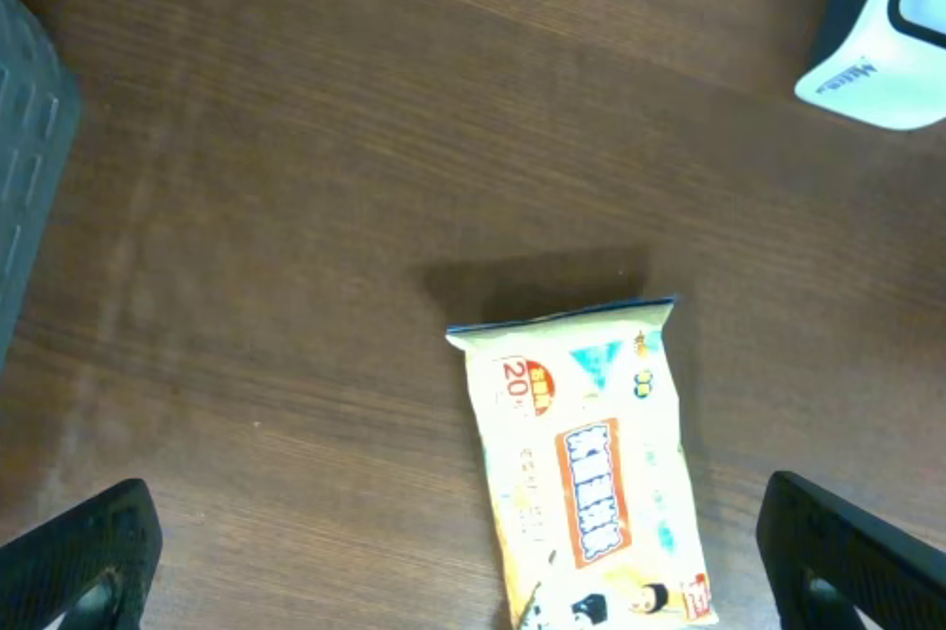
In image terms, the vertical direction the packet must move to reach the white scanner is up.
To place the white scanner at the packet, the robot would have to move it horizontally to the left in the image.
